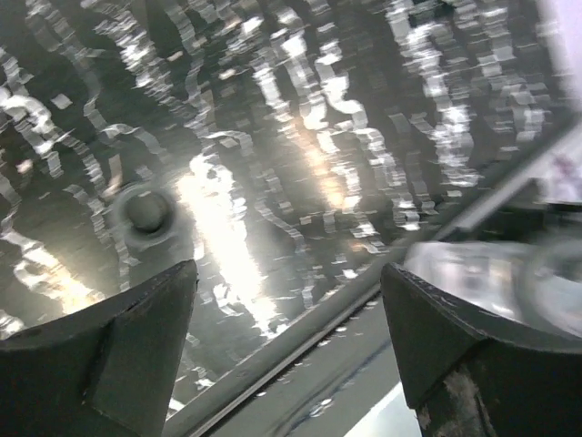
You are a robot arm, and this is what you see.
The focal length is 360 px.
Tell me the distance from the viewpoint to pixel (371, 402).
Roughly 43.6 centimetres.
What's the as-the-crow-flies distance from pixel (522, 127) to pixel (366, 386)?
Roughly 43.3 centimetres.
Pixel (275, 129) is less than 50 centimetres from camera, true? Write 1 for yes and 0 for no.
1
